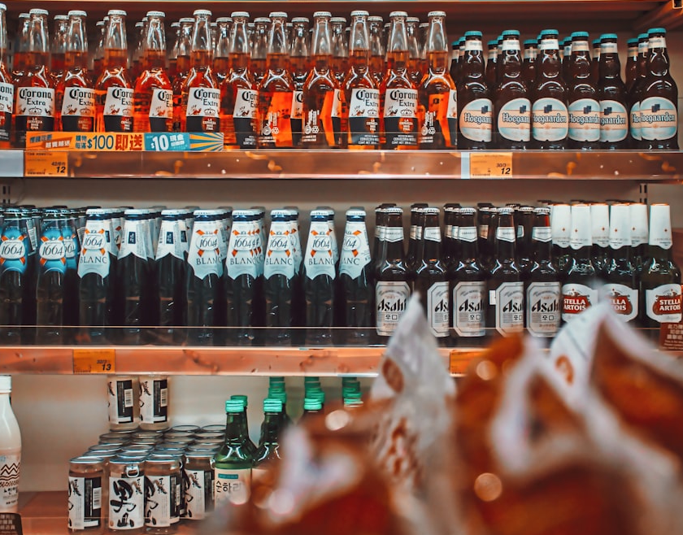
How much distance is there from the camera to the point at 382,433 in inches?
10.9

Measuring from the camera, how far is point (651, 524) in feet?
0.74

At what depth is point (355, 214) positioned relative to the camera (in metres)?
1.91

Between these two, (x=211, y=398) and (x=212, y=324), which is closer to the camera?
(x=212, y=324)

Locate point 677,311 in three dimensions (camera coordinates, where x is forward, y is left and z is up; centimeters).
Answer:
(187, -79, -10)

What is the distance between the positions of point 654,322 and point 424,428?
1735 millimetres

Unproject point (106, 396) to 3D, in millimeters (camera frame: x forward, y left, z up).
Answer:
(2275, 681, -373)

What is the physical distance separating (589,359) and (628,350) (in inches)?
0.5

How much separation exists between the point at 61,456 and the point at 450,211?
51.7 inches

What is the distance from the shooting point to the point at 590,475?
0.23m

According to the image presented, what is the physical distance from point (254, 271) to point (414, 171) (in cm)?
46

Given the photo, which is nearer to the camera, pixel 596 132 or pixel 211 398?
pixel 596 132

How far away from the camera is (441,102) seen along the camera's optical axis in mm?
1887

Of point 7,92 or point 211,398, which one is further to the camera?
point 211,398

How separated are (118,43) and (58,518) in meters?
1.20

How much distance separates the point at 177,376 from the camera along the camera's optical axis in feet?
7.43

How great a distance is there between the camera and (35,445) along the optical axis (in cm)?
226

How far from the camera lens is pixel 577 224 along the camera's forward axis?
1875mm

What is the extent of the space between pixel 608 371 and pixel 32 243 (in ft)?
6.24

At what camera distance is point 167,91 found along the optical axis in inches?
73.5

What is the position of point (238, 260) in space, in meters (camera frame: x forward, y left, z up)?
(1.88, 0.25, 0.02)
